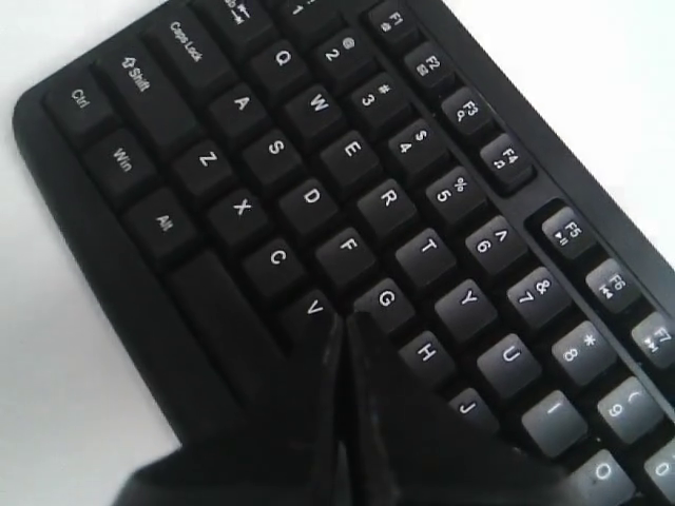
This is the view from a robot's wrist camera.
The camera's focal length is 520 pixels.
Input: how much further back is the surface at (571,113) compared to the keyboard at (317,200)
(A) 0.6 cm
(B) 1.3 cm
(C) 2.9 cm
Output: (C)
